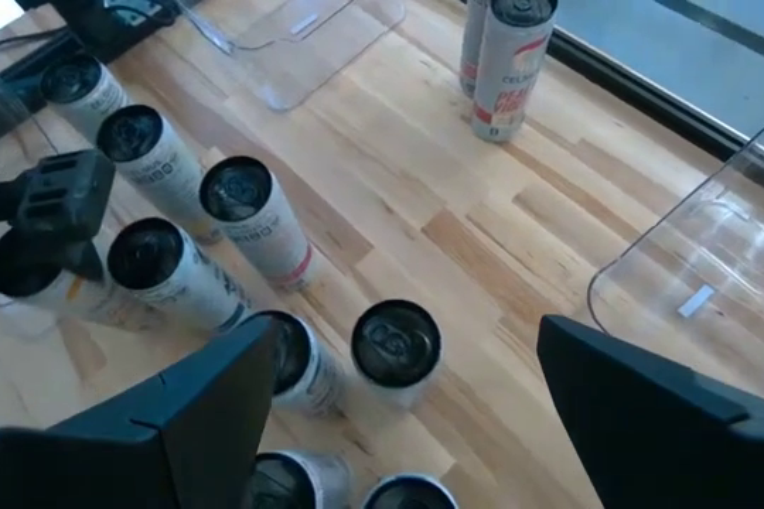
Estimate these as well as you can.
Suppose a calibration error shifted a marker from the soda can at 241,195 to the white can at 84,92. In which direction is the shift, left or right?
[A] left
[B] right
[A] left
If I push the white can at 84,92 from its left side, will it move toward the centre or away from the centre of the photo?
[A] toward the centre
[B] away from the centre
[A] toward the centre
Splitting the image down the middle, would the left piece hold less or more of the soda can at 241,195 than the right piece?
[A] less
[B] more
[B] more
If fog creeps into the image from the top edge, which of the soda can at 241,195 or the white can at 84,92 is swallowed first?
[A] the white can
[B] the soda can
[A] the white can
